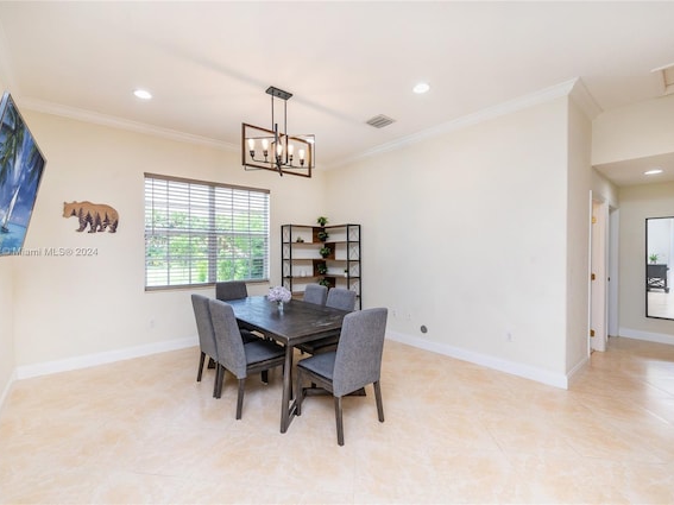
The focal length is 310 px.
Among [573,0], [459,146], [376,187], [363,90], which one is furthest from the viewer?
[376,187]

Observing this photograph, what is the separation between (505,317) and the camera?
11.7ft

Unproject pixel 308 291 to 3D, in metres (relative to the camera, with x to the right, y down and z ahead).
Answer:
(-0.36, 0.49, 3.91)

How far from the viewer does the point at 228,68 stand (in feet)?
8.73

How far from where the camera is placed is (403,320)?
462 centimetres

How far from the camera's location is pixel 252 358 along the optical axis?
263 cm

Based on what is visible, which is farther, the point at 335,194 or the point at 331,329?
the point at 335,194

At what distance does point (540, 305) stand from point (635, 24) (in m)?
2.39

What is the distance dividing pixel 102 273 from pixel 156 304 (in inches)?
28.3

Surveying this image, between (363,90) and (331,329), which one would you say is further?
(363,90)

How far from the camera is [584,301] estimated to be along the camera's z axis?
11.9 feet

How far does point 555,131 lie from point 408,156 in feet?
5.77

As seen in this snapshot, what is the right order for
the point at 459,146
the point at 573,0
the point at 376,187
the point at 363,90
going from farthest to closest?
1. the point at 376,187
2. the point at 459,146
3. the point at 363,90
4. the point at 573,0

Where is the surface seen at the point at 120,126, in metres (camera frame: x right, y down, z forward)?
(-2.64, -1.54, 3.72)

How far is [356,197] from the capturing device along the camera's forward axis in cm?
532

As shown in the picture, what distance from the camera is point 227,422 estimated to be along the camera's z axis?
2.44 m

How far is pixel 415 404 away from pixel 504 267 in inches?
72.9

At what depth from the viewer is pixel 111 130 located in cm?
367

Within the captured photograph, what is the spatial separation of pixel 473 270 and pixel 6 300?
4.90 m

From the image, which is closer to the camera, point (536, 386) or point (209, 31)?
point (209, 31)

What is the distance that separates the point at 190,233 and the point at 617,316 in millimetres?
6654

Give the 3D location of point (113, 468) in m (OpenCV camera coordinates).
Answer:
(-1.40, 1.36, 1.91)

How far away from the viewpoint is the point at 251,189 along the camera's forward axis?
491cm
